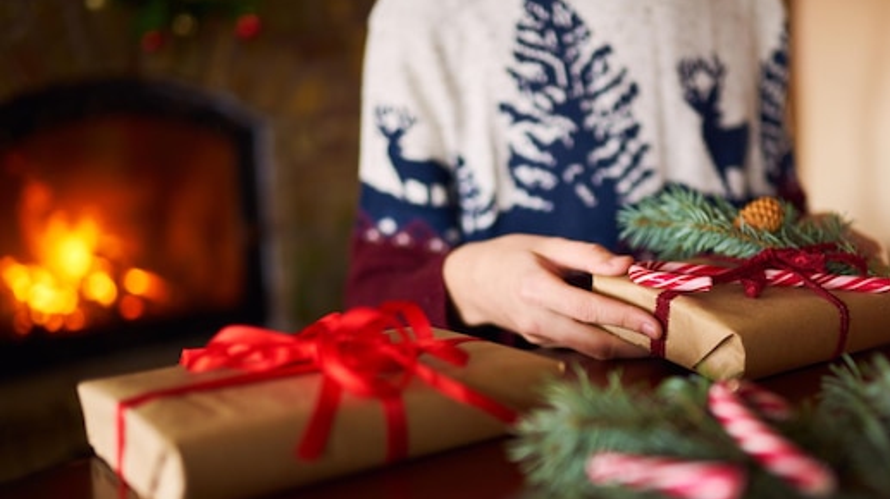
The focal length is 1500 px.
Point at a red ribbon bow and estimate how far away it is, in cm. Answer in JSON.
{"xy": [339, 365], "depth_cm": 72.3}
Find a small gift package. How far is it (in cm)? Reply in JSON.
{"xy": [305, 406], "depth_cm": 70.5}
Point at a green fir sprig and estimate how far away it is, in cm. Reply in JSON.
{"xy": [718, 227], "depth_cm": 93.0}
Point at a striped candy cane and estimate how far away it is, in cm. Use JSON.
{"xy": [777, 279], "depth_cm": 88.5}
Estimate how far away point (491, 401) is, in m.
0.751
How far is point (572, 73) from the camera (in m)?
1.273
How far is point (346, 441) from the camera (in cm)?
70.3
